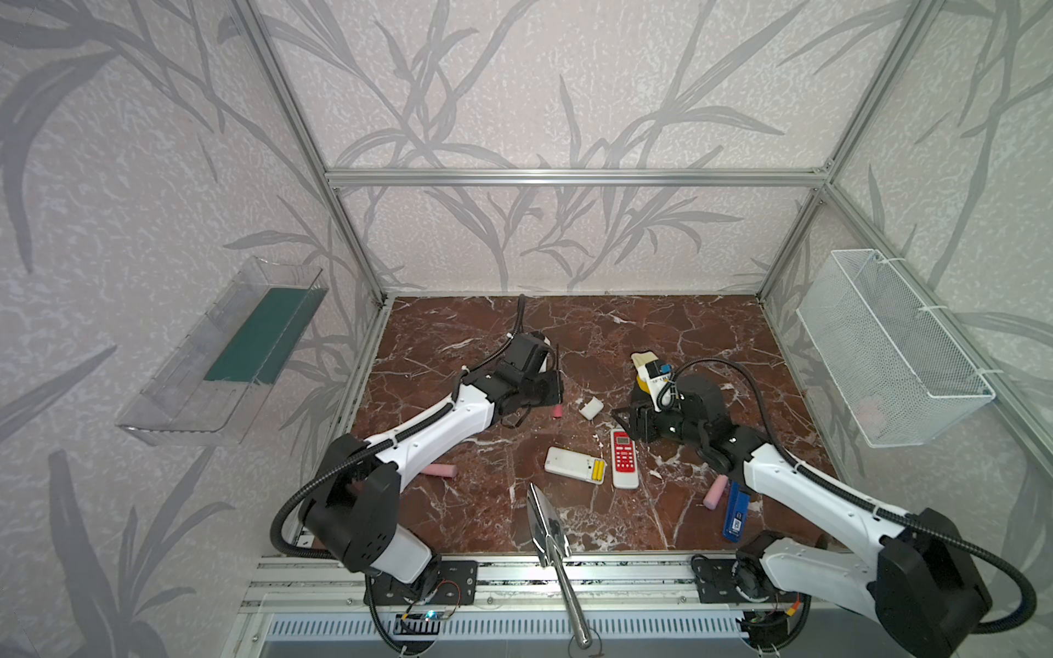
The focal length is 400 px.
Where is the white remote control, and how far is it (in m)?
(591, 409), 1.002 m
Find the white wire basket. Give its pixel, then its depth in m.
(898, 368), 0.653 m
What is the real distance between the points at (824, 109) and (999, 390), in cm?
63.8
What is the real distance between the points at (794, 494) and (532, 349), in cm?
41.9
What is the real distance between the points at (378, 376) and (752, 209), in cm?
109.1
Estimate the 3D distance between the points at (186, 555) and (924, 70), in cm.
151.9
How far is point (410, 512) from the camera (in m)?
0.851
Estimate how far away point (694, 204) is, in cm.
106.5
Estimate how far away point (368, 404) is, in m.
1.012
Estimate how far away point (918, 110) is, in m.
0.760
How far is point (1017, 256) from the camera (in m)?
0.603
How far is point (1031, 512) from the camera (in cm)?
58.2
